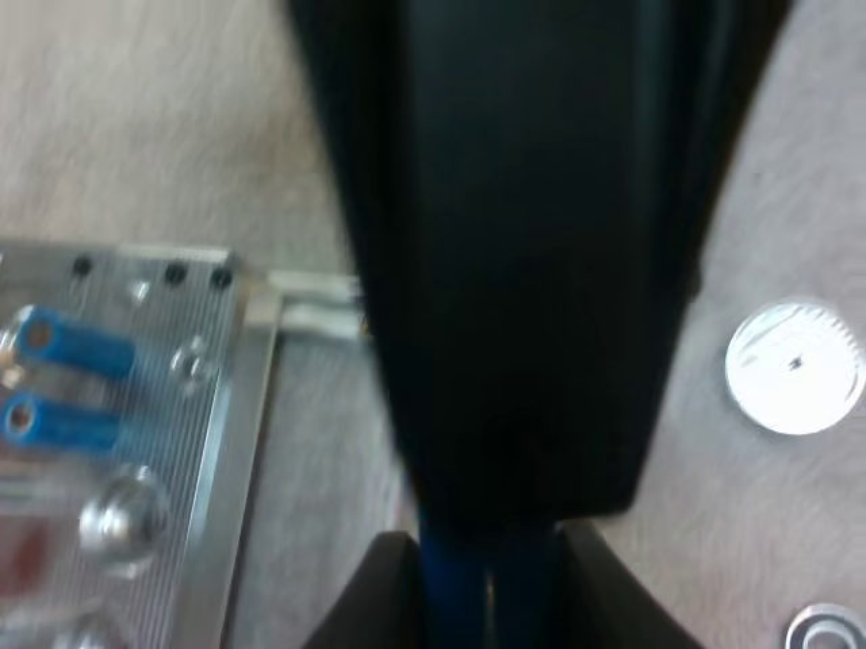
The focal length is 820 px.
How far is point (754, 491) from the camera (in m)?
0.336
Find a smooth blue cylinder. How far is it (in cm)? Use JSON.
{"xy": [49, 337], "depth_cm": 30.8}
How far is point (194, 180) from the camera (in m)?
0.429
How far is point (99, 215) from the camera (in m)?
0.438
